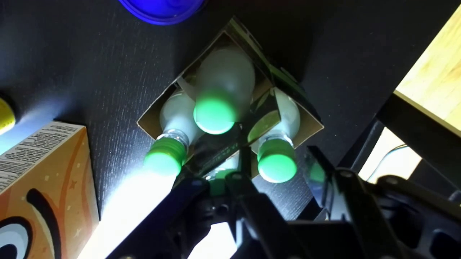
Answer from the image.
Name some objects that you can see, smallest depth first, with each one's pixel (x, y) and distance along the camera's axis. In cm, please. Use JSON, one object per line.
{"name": "bottle with green cap", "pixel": [277, 164], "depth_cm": 15.8}
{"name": "bottle with green cap", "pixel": [167, 156], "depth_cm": 17.5}
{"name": "cardboard bottle carrier", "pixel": [210, 151], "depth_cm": 17.9}
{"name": "bottle with green cap", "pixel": [225, 78], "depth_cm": 19.0}

